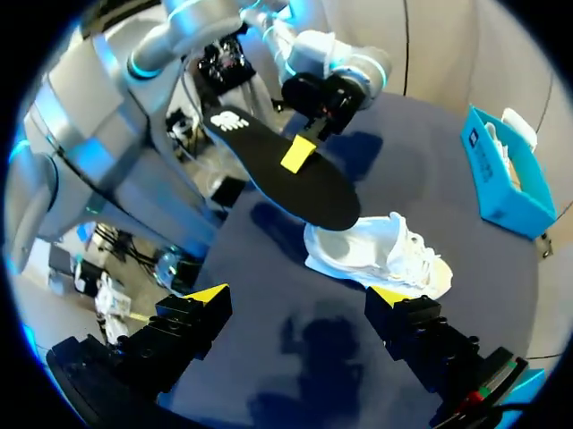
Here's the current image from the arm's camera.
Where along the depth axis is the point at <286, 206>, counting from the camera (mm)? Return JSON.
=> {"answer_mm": 204}
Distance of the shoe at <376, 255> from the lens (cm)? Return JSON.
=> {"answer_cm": 32}
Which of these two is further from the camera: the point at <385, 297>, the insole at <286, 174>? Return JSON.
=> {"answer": "insole at <286, 174>"}
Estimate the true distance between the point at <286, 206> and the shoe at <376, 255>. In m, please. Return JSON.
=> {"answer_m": 0.21}
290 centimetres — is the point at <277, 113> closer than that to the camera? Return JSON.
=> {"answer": true}
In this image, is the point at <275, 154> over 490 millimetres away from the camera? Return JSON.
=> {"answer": false}
